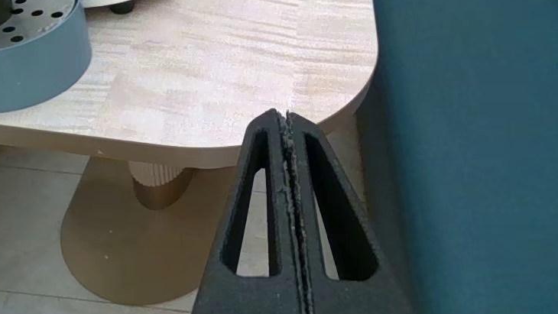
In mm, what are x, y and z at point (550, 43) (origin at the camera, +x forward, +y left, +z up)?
(1003, -529, 222)

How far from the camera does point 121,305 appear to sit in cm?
100.0

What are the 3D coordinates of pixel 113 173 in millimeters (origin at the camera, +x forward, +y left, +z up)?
(1218, 422, -41)

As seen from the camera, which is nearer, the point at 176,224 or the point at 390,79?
the point at 390,79

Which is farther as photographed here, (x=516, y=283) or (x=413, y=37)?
(x=413, y=37)

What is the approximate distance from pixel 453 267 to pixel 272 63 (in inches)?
15.75

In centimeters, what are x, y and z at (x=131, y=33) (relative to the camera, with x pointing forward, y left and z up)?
(39.3, 12.1, 10.2)

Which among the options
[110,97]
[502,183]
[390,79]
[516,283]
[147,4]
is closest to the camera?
[110,97]

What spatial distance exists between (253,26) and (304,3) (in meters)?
0.06

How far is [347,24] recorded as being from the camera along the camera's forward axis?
43.0cm

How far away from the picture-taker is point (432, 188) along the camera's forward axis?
2.380 ft

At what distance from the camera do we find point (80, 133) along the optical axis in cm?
31.4

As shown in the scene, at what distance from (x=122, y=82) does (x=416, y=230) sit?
48.9cm

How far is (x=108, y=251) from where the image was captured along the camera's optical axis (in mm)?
1073

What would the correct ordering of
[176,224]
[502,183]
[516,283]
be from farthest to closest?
[176,224]
[502,183]
[516,283]

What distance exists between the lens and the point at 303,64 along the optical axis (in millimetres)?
387

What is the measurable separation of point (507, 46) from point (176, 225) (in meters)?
0.79

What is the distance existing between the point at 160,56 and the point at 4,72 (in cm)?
11.6

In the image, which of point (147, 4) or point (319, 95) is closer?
point (319, 95)

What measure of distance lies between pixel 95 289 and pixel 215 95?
81.3cm

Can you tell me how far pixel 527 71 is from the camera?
933 mm

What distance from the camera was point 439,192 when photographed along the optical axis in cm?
72.0

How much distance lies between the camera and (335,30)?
1.388ft
